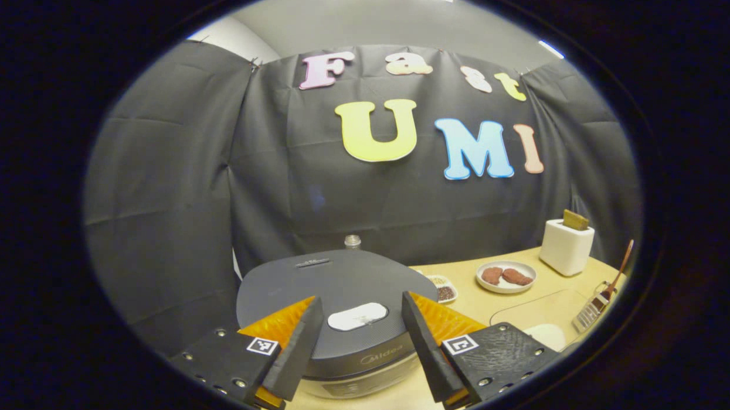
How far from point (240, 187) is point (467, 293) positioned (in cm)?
107.5

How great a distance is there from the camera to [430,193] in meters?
0.746

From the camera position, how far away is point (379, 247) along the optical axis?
765mm

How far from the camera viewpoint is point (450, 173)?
2.420 feet

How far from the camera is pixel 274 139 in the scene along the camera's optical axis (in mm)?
795

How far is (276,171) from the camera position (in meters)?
0.783

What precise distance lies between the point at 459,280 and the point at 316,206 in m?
0.652

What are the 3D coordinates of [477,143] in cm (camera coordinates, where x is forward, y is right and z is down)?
(72.4, 53.2, -33.0)

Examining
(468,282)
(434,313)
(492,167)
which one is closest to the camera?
(434,313)

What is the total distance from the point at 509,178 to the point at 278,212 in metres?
1.129

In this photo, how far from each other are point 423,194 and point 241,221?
33.99 inches

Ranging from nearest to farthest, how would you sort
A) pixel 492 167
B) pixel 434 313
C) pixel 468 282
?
1. pixel 434 313
2. pixel 468 282
3. pixel 492 167

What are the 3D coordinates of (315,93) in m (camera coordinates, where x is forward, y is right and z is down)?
(0.797, -0.254, -0.671)

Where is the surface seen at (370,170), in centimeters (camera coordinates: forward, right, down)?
(75.6, 2.4, -16.3)

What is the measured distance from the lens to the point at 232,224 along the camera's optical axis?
770 millimetres

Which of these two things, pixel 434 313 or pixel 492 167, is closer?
pixel 434 313

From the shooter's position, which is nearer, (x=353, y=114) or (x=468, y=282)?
(x=468, y=282)

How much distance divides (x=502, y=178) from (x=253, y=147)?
1.240m

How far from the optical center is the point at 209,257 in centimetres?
57.9

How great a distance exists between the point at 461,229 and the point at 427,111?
25.01 inches

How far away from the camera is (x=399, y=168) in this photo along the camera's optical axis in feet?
2.469

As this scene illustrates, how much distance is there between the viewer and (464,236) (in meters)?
0.740
